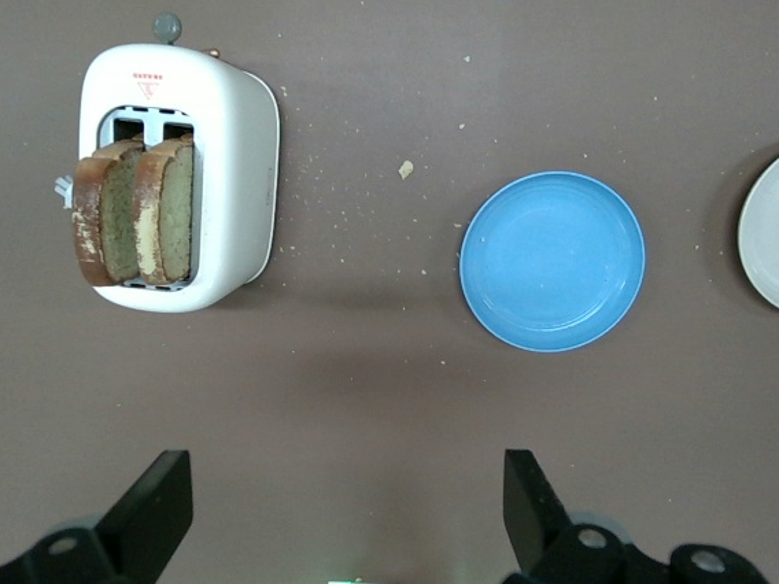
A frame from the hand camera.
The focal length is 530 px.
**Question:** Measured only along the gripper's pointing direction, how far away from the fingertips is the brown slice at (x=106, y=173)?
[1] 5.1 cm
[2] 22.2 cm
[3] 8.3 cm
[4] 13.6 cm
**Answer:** [2]

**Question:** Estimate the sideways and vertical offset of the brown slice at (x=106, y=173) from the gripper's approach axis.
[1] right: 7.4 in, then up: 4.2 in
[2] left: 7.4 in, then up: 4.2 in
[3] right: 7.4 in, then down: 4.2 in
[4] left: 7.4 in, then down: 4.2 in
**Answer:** [2]

